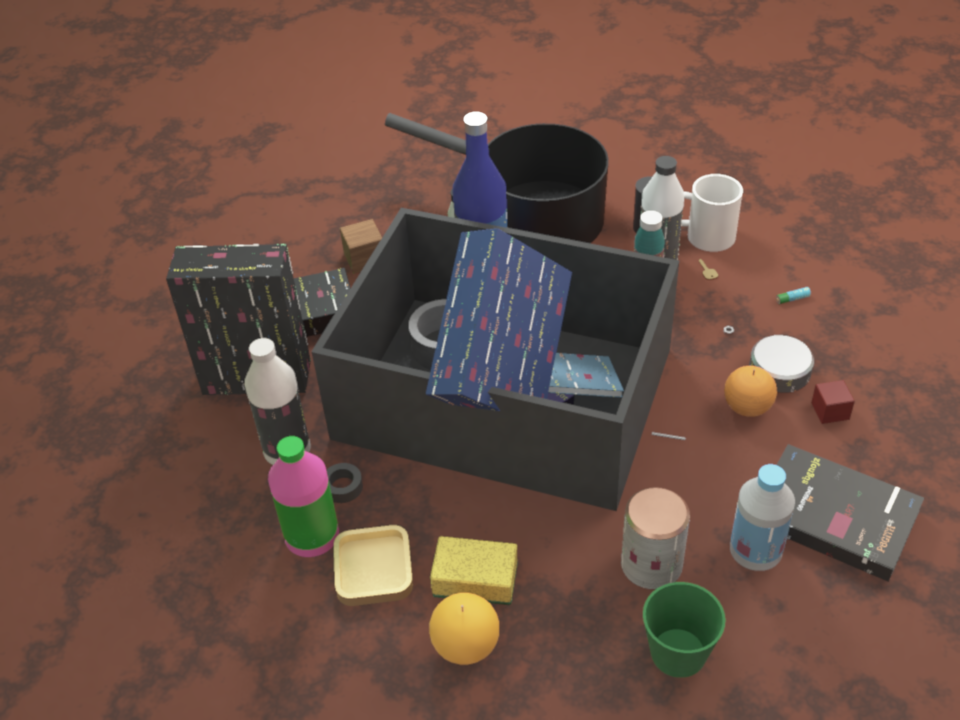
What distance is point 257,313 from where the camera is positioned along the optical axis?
1.540 meters

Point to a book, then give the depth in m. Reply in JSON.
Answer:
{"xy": [847, 512], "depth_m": 1.436}

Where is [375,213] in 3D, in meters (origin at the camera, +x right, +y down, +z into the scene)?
(-0.172, -0.241, 1.926)

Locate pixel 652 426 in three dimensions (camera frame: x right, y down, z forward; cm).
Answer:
(23.3, 9.0, 158.1)

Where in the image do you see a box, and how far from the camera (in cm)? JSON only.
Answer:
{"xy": [498, 321], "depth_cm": 142.2}

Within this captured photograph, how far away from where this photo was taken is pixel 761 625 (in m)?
1.362

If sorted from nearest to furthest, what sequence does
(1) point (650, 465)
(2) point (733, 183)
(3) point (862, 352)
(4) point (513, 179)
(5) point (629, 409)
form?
1. (5) point (629, 409)
2. (1) point (650, 465)
3. (3) point (862, 352)
4. (2) point (733, 183)
5. (4) point (513, 179)

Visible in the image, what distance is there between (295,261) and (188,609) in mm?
636

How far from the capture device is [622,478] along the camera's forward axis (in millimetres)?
1471

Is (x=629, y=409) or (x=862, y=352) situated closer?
(x=629, y=409)

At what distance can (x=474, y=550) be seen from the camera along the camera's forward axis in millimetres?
1403

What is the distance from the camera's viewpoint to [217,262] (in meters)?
1.516

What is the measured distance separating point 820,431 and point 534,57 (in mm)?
1016

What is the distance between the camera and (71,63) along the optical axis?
90.29 inches

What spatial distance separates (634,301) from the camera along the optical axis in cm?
162.2

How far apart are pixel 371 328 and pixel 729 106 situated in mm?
866

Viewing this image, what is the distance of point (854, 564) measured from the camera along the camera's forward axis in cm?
140.8

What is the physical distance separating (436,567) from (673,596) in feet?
0.914

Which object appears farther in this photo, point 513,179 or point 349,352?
point 513,179
